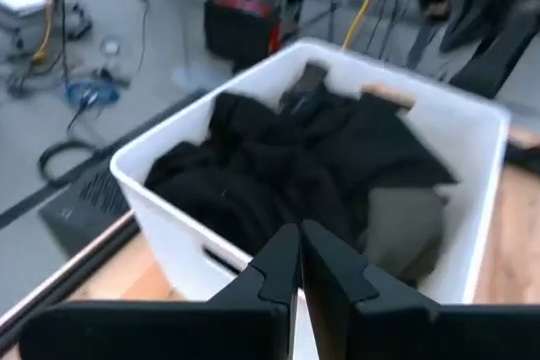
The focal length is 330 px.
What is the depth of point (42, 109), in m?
1.989
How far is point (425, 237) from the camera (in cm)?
31.3
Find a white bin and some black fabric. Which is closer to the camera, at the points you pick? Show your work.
White bin: at (458, 122), depth ≈ 44.7 cm
Black fabric: at (287, 166), depth ≈ 32.0 cm
Depths: 32.0 < 44.7
Closer to the camera: black fabric
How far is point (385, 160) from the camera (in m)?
0.331
